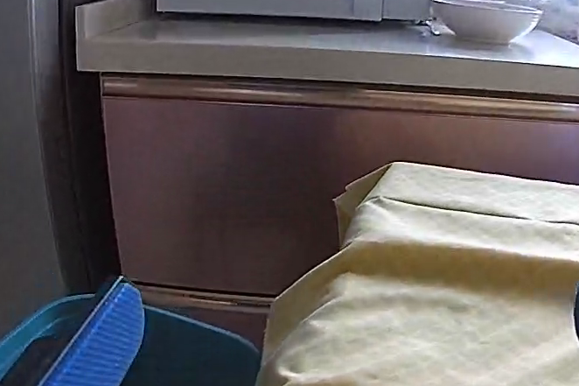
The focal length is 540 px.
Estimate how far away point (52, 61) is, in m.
0.597
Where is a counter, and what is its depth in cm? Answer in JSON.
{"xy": [352, 48], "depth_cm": 65.7}
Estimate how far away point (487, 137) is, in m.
0.696
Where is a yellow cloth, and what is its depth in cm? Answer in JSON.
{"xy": [484, 347], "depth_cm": 27.3}
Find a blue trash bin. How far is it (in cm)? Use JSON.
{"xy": [186, 370], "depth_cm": 34.8}
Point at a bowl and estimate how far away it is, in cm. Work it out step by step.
Location: (488, 17)
Edges: (434, 15), (534, 28)
Apparent size = √((534 − 434)² + (28 − 15)²) = 101 px
Real size ≈ 16.3 cm
Depth = focal length × real size / apparent size = 540 × 16.3 / 101 = 87.1 cm
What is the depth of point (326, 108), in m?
0.674
